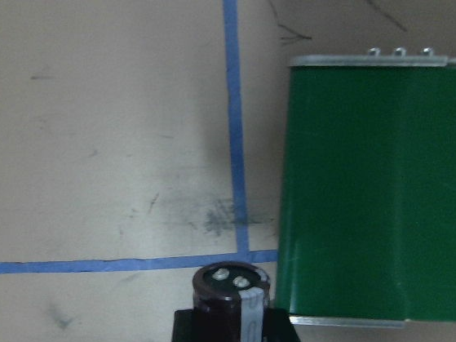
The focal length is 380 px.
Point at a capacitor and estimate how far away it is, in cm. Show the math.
Location: (232, 289)
Endpoints: (193, 326), (262, 326)
Size in pixels = 262 - 193 = 69 px
Real size ≈ 2.6 cm
Distance = focal length · real size / size in pixels = 380 · 2.6 / 69 = 14.3 cm
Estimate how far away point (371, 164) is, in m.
0.216
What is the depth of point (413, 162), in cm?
21.4
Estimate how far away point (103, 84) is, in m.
0.289
